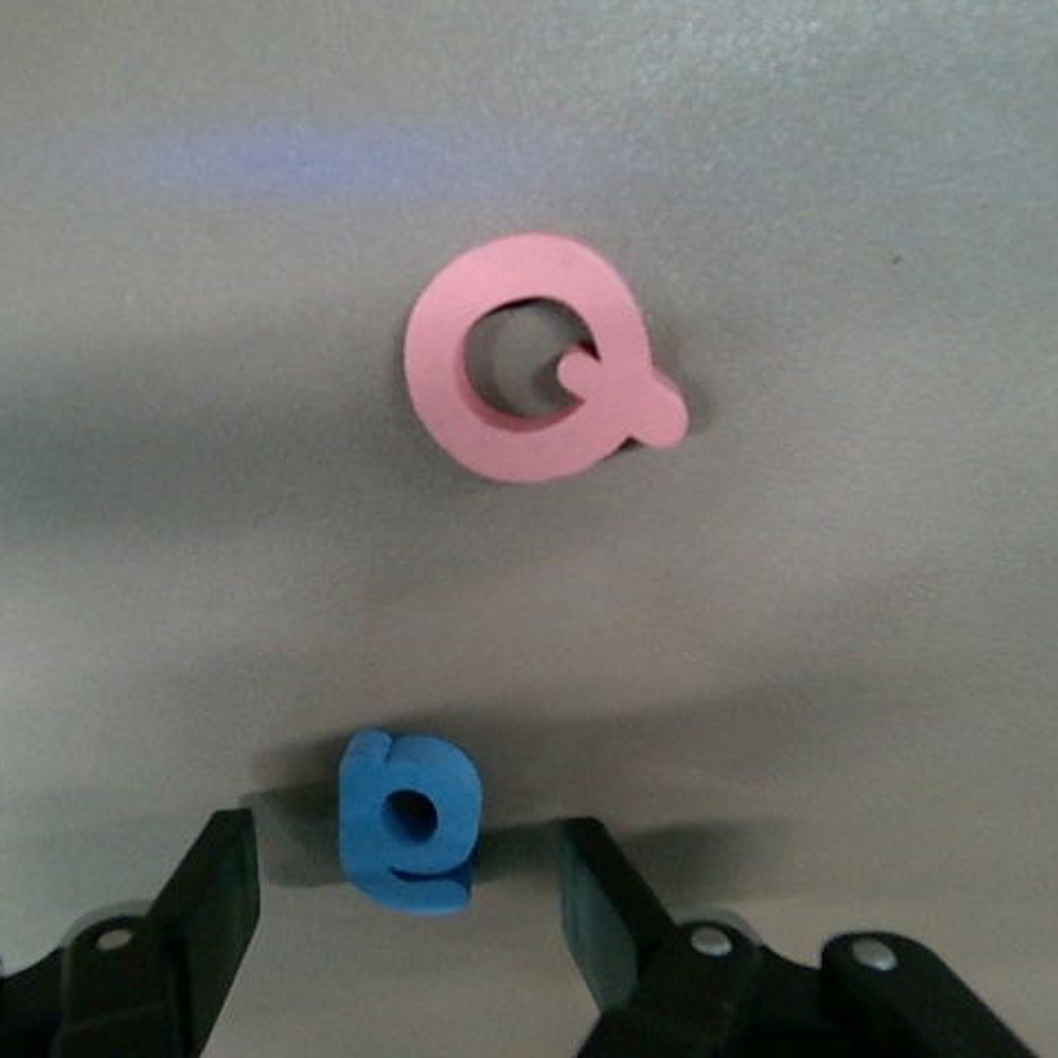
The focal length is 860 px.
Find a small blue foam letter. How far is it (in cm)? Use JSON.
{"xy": [411, 787], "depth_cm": 13.8}
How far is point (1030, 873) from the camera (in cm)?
14.1
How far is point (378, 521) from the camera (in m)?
0.132
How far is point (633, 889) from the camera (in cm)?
12.4
